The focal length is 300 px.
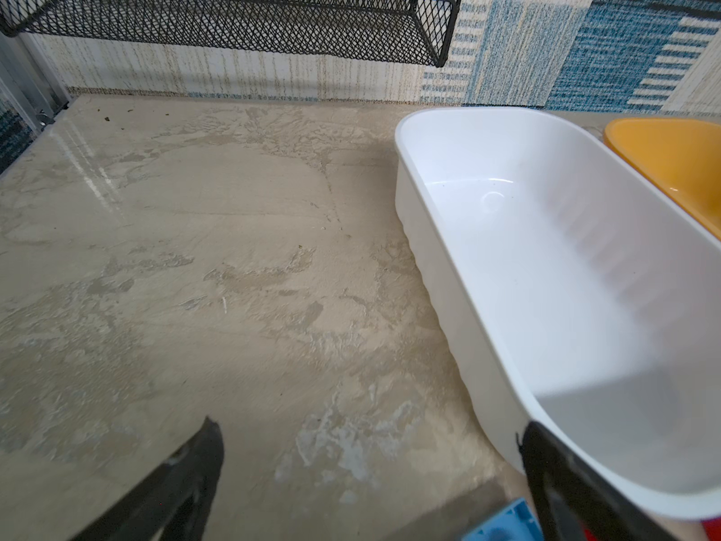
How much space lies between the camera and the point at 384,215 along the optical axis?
0.249 meters

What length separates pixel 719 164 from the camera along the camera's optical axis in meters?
0.273

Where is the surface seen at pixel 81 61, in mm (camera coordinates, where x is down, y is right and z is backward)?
(-217, -306, -343)

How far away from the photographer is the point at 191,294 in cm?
19.7

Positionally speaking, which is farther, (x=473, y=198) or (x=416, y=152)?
(x=473, y=198)

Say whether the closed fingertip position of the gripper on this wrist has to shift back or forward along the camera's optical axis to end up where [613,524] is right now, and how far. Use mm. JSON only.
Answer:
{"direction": "back", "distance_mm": 37}

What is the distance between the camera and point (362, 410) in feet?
0.532

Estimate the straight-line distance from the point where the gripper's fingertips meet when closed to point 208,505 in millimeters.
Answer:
51

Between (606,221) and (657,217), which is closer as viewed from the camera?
(657,217)

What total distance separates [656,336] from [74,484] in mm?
320

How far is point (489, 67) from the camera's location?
388mm

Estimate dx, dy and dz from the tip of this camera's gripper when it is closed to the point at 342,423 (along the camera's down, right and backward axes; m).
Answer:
(0.025, -0.014, -0.062)

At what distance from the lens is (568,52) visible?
0.380 meters

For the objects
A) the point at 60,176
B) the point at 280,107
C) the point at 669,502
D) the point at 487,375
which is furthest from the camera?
the point at 280,107

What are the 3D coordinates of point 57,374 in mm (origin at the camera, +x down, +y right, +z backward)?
(50, -156, -166)

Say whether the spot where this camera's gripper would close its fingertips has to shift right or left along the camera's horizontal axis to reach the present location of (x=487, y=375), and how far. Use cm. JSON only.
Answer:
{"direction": "right", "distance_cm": 5.2}

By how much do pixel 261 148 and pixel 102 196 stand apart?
0.128 meters

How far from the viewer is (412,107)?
0.363m

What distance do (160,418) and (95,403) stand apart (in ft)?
0.111

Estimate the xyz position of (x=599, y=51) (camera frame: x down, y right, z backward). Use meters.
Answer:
(-0.275, 0.321, -0.381)

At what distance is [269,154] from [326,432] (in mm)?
232

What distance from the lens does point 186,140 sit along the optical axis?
293 mm

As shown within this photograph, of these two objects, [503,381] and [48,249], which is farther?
[48,249]

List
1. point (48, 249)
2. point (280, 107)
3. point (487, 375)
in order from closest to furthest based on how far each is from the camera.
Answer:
point (487, 375) → point (48, 249) → point (280, 107)

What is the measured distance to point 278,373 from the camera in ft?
0.562

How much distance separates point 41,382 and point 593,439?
0.942ft

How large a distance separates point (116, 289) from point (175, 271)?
3.3 centimetres
